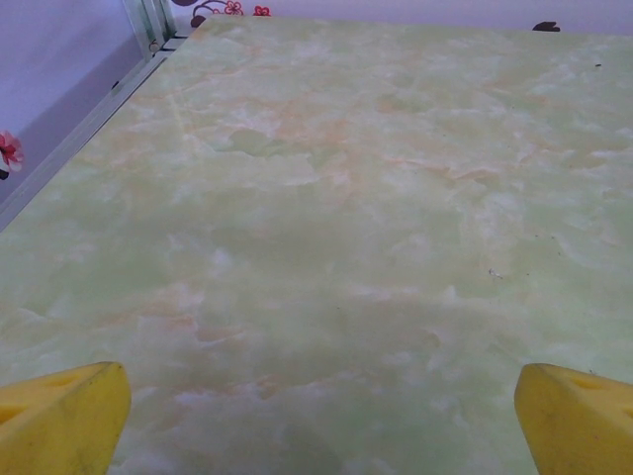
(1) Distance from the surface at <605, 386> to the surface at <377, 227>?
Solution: 14.3 cm
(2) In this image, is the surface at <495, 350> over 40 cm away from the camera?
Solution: No
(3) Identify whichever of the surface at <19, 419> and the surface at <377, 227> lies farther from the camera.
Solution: The surface at <377, 227>
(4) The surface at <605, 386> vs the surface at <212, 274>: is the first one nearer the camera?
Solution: Yes
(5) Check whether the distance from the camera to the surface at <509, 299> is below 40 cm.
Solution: Yes
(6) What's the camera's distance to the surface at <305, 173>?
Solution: 24.3 cm
